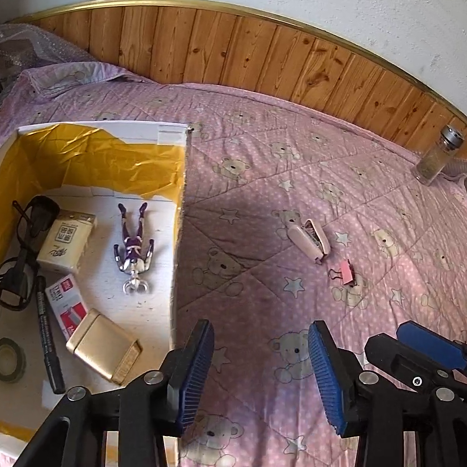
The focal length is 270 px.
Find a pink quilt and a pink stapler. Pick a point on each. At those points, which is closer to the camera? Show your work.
Pink quilt: at (264, 458), depth: about 20.6 cm
Pink stapler: at (309, 238), depth: about 34.5 cm
Depths: 20.6 < 34.5
Closer: pink quilt
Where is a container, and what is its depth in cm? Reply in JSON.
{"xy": [445, 148], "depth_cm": 53.3}
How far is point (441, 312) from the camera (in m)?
0.375
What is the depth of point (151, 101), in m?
0.460
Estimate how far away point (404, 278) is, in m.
0.393
